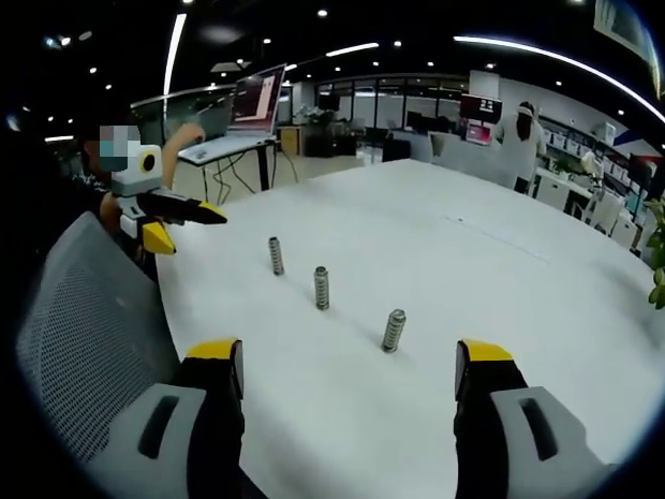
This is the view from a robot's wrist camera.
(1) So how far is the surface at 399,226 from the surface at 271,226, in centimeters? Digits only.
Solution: 26.5
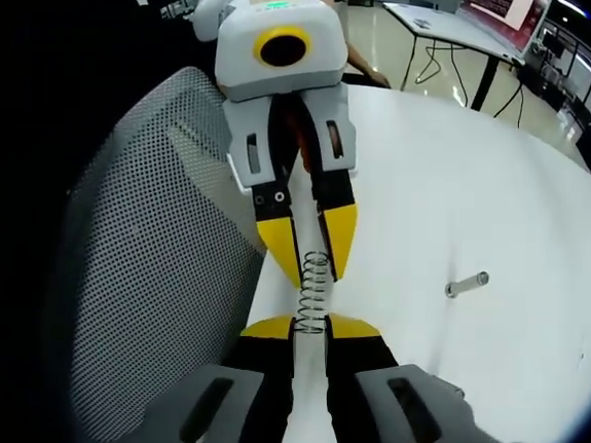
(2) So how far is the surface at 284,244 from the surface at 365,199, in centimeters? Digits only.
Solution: 13.7
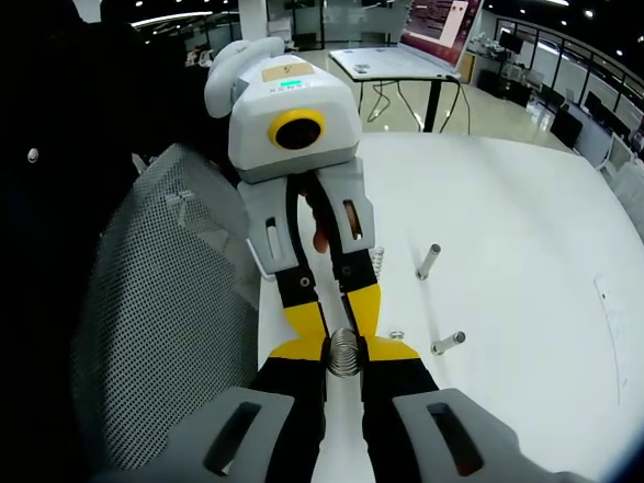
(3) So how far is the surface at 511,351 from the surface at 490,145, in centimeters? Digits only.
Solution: 50.1
